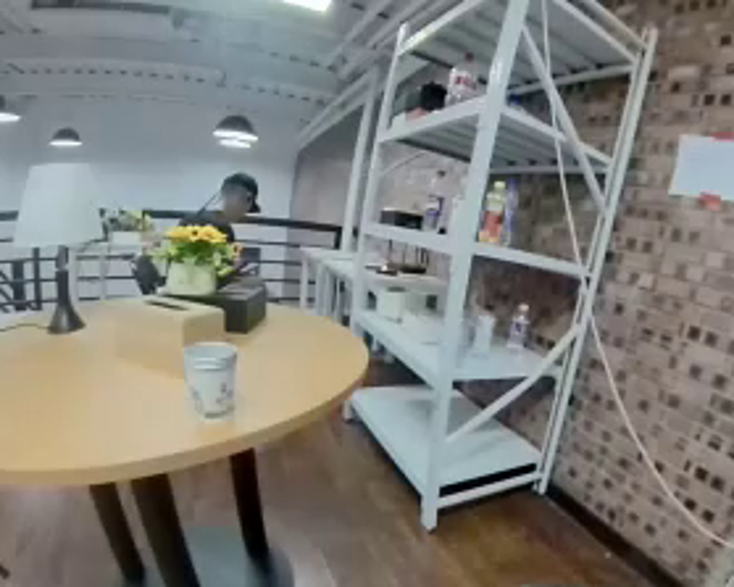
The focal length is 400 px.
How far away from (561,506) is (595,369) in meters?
0.582

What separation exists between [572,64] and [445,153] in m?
0.655

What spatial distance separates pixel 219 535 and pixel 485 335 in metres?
1.060

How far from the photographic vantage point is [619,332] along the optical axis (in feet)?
3.641

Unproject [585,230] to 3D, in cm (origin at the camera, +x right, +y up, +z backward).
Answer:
(75.7, 26.5, -131.2)

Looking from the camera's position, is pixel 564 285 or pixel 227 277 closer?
pixel 227 277

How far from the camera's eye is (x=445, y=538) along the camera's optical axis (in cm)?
113.7

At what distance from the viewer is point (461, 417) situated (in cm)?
169.2

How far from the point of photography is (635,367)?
1030mm

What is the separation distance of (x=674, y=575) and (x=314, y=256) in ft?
8.710

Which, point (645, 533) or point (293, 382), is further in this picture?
point (645, 533)

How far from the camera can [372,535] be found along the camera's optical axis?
1.163 metres

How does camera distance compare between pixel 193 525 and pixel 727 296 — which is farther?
pixel 193 525

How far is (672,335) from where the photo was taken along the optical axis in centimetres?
91.8

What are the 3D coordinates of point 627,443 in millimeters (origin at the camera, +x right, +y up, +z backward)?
(813, -464, -1013)

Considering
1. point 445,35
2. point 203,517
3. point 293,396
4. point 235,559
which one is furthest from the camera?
point 445,35

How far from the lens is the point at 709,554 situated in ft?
2.170

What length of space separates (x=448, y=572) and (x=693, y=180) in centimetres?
140.9

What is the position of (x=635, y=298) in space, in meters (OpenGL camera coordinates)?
(0.820, 0.022, -1.064)

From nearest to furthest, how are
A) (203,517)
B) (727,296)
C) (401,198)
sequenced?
(727,296)
(203,517)
(401,198)

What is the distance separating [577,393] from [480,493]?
520mm

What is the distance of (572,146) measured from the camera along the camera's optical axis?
1.099m

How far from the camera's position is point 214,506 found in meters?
1.283
